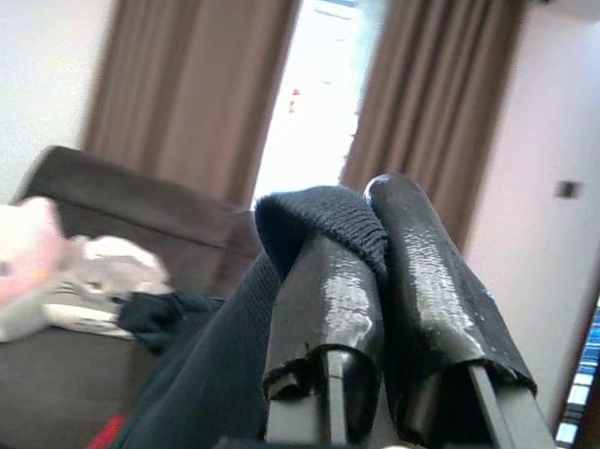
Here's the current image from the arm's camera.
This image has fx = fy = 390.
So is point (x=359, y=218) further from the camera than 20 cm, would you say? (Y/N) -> N
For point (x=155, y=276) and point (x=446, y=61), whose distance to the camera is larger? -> point (x=446, y=61)
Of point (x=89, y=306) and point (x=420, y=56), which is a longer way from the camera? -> point (x=420, y=56)
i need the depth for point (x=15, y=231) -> around 105.3 cm
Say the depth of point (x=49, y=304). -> around 102.1 cm
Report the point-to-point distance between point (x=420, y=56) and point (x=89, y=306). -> around 147.5 cm
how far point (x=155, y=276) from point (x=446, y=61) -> around 136.3 cm
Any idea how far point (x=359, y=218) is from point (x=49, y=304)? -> around 118.0 cm
